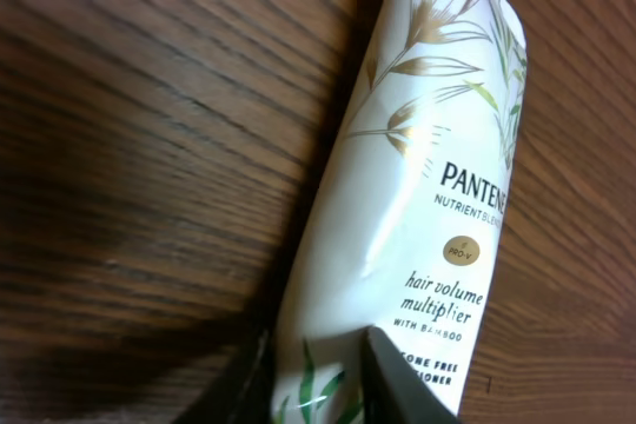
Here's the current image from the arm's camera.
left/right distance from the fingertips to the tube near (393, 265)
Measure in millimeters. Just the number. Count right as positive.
19

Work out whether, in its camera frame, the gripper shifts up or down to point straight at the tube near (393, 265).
up

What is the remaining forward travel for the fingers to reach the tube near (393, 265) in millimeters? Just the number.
7

